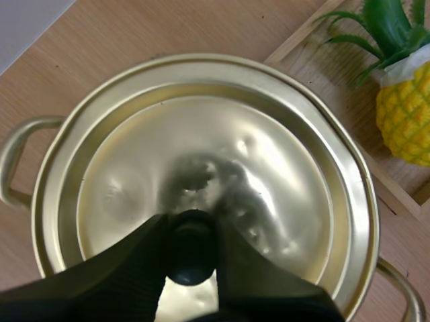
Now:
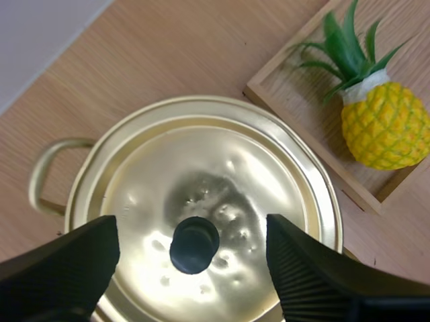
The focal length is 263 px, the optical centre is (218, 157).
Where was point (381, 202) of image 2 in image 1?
[420, 204]
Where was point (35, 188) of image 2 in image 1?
[2, 176]
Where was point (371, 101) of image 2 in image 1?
[419, 81]
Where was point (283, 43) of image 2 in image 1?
[306, 18]
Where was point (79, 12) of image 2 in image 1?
out of view
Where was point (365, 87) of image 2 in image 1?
[412, 63]
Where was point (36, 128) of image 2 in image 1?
[23, 110]
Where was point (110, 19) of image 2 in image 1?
out of view
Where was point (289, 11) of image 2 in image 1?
out of view
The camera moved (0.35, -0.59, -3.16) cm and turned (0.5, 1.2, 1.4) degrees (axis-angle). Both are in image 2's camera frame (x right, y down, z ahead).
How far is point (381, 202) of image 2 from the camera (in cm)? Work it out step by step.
Match in image 1: (420, 204)
Lens distortion: small
With the camera's turn undone = (420, 204) rotated by (-0.5, -1.2, -1.4) degrees = (413, 201)
Disparity in x = 413 - 381 = 32 px
Pixels from centre = 413 - 218 = 195 px
Depth = (focal length * move right - pixels from centre * move ahead) / disparity = (263 * 0.35 - 195 * (-3.16)) / 32 = (92.05 - (-616.2)) / 32 = 708.25 / 32 = 22.1 cm
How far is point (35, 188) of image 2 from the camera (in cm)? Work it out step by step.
Match in image 1: (2, 176)
Lens distortion: small
With the camera's turn undone = (2, 176) rotated by (-0.5, -1.2, -1.4) degrees = (-7, 184)
Disparity in x = -7 - 35 = -42 px
Pixels from centre = -7 - 218 = -225 px
Depth = (focal length * move right - pixels from centre * move ahead) / disparity = (263 * 0.35 - (-225) * (-3.16)) / (-42) = (92.05 - 711) / (-42) = -618.95 / (-42) = 14.7 cm
